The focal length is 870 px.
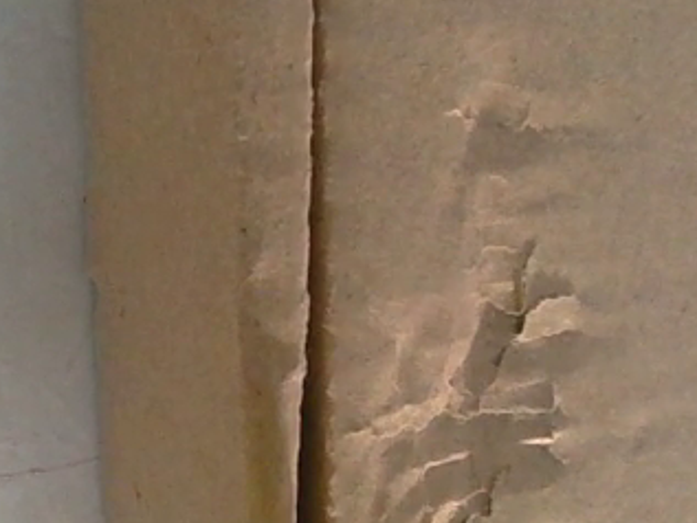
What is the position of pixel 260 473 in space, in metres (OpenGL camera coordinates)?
(-0.009, -0.022, -0.087)

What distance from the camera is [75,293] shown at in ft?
0.40

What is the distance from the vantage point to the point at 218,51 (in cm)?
8.1

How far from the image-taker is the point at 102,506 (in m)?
0.13

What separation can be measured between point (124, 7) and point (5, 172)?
0.101 feet

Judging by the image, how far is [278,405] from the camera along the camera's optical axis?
0.09 meters

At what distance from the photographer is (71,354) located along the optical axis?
4.87 inches

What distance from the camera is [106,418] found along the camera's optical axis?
0.408ft

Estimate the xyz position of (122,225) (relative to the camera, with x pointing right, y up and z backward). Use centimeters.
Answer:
(-2.9, 0.5, -10.8)

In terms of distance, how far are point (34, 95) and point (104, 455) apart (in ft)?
0.18

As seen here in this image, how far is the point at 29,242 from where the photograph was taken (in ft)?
0.38

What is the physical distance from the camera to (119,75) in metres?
0.10

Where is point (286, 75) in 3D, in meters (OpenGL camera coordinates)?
(-0.006, 0.017, -0.081)

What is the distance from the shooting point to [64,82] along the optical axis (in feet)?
0.38
